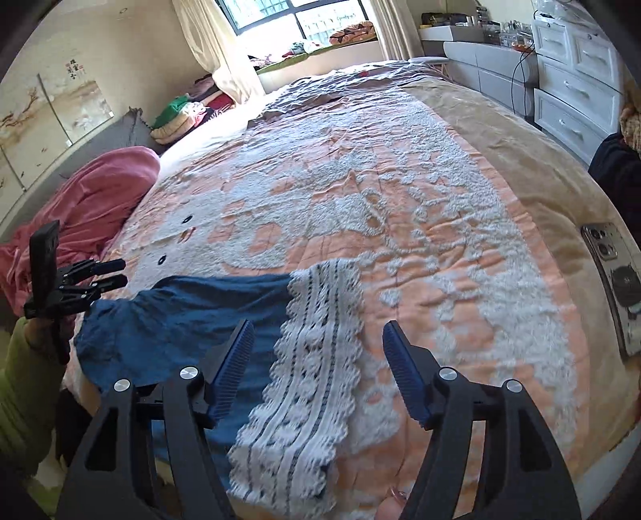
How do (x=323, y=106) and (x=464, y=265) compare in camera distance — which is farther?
(x=323, y=106)

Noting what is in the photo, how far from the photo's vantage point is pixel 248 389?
0.553ft

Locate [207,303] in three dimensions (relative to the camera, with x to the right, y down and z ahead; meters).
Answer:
(-0.124, 0.045, 0.254)

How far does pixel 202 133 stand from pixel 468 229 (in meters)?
1.699

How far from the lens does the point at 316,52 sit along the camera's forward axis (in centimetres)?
194.3

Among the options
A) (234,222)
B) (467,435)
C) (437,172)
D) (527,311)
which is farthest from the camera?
(234,222)

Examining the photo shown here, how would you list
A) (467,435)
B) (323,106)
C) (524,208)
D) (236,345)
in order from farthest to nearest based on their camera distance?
(323,106) → (524,208) → (236,345) → (467,435)

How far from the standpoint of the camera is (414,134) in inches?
13.98

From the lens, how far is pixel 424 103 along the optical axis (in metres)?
0.445

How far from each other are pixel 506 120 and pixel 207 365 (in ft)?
1.730

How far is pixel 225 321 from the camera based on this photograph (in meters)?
0.229

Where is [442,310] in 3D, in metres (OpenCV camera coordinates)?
(0.096, 0.037, 0.171)

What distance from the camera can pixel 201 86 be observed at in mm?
1902

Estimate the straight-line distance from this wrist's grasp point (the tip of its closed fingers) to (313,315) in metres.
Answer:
0.062

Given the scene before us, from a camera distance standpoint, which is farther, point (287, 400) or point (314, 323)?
point (314, 323)

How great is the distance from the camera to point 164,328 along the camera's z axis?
0.843ft

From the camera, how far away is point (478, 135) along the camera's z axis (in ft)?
0.955

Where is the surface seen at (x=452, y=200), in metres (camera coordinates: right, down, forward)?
(0.147, -0.069, 0.235)

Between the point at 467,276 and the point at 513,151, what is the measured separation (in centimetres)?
23.6

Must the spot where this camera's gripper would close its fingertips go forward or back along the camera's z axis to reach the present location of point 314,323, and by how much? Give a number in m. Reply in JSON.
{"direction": "forward", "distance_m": 0.057}

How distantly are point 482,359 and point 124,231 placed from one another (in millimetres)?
1009

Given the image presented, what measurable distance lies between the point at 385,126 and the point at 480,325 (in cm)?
41.0

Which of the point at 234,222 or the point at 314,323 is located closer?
the point at 314,323

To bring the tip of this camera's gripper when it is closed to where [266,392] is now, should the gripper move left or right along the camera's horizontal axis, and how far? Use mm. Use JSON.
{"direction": "left", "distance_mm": 40}

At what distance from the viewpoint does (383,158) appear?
33.5 cm

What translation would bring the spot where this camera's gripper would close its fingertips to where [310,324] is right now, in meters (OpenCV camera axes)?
(-0.007, 0.011, 0.057)

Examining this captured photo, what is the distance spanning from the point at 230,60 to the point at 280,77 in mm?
624
